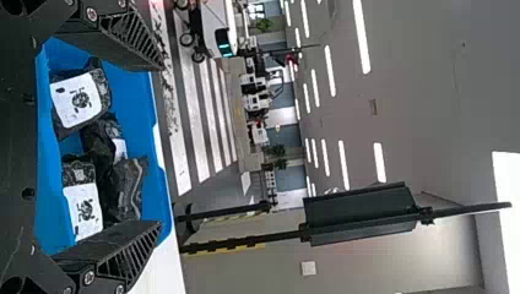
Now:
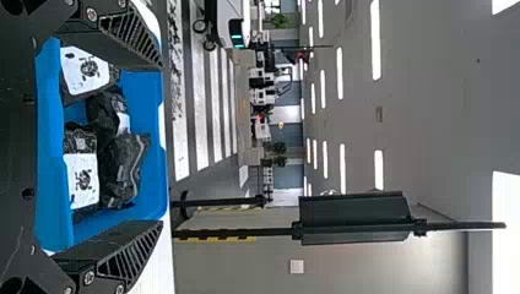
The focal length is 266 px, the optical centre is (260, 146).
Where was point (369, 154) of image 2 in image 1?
[369, 148]
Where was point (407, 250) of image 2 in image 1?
[416, 240]
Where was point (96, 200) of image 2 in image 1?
[100, 228]
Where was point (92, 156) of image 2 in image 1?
[92, 185]
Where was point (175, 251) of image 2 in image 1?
[185, 264]
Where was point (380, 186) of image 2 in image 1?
[383, 179]
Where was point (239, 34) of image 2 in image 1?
[227, 43]
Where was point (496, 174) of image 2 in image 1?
[495, 154]
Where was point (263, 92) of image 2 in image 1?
[256, 97]
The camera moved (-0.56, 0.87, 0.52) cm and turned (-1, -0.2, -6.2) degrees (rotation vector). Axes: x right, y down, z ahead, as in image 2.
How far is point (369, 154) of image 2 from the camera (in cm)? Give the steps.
Same point in image 1: (369, 148)
Lens distortion: small
Without the rotation = (369, 148) rotated by (1, 0.2, 6.2) degrees = (369, 155)
Shift in y = 155 - 154 = 1 px, too small to triangulate
Depth: about 477.4 cm
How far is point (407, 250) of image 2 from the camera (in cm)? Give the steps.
Same point in image 1: (416, 240)
Lens distortion: small
Without the rotation = (416, 240) rotated by (1, 0.2, 6.2) degrees = (405, 251)
Shift in x = 405 - 407 = -2 px, too small to triangulate
Depth: about 245.4 cm
